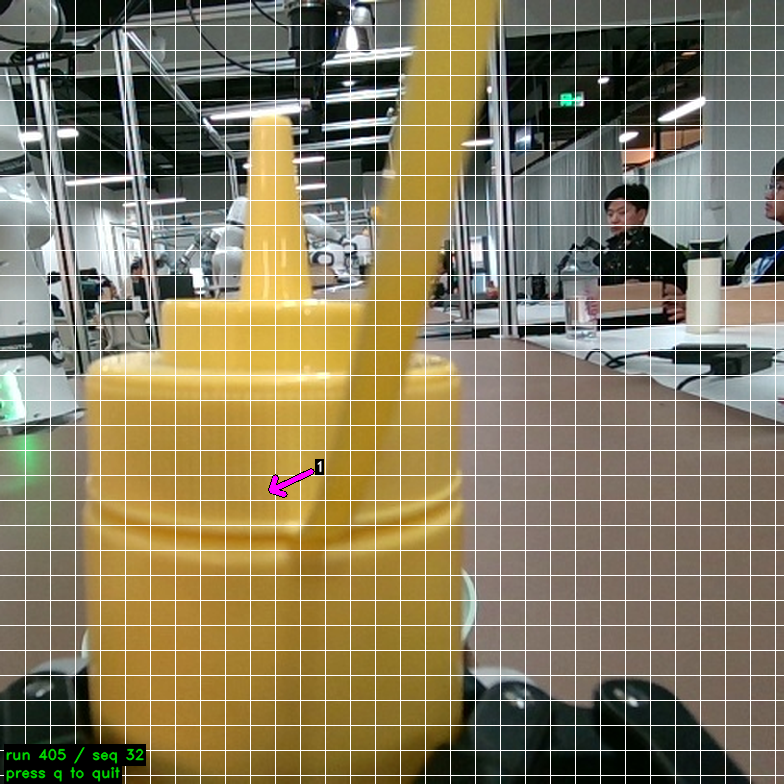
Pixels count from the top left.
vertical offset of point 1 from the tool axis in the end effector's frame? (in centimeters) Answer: up by 5.8
